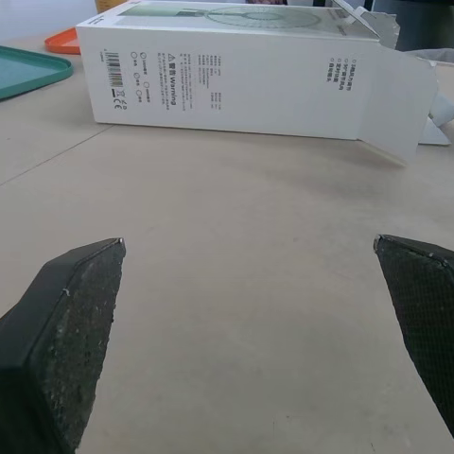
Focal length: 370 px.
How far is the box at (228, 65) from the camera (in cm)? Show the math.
True size ≈ 27.8 cm
Edge pixels: (80, 45), (435, 93)
Size in the image = sqrt((435 - 80)^2 + (93 - 45)^2) = 358 px
Depth = focal length * true size / size in the image = 370 * 27.8 / 358 = 28.7 cm
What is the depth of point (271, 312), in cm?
17.4
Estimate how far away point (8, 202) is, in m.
0.243
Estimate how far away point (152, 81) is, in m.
0.316
